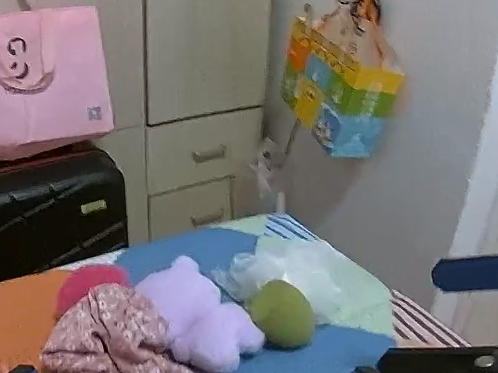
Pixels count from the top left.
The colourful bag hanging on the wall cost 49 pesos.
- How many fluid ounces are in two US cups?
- 16 fluid ounces
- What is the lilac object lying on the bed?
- A plush toy
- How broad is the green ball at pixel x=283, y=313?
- 3.9 cm
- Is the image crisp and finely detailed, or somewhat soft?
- The image is somewhat soft, with fine details blurred.
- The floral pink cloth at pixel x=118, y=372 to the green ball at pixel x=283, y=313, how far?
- 11.9 cm
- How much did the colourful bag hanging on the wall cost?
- It cost 49 pesos.
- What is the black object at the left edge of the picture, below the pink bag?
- It looks like a black suitcase.
